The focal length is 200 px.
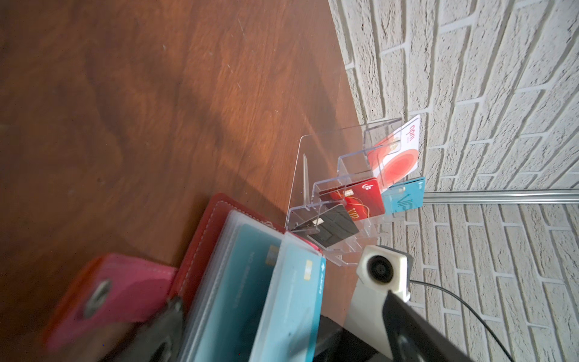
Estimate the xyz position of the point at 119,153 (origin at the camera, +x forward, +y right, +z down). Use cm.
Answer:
(8.1, -6.6, -1.3)

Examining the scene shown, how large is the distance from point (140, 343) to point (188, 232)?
0.047 m

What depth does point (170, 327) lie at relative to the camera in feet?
0.264

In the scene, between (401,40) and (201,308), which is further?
(401,40)

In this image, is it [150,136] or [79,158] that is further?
[150,136]

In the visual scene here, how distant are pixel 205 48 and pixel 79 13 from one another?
2.23 inches

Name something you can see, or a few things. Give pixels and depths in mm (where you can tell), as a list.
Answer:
- card holder (204,239): 108 mm
- acrylic stand (312,175)

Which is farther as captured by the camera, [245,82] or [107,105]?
[245,82]

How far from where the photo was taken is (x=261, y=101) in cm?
16.4

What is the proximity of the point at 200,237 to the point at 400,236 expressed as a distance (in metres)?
0.868

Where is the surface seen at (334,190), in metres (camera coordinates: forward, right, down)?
(0.192, 0.048, 0.002)

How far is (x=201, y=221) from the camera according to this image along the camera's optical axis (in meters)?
0.110

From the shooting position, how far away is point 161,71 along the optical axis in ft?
0.318

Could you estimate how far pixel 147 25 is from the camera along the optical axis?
92 mm

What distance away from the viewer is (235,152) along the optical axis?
137mm

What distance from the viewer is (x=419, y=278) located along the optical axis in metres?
0.712

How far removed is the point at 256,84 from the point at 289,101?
0.054 meters

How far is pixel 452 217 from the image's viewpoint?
0.745m
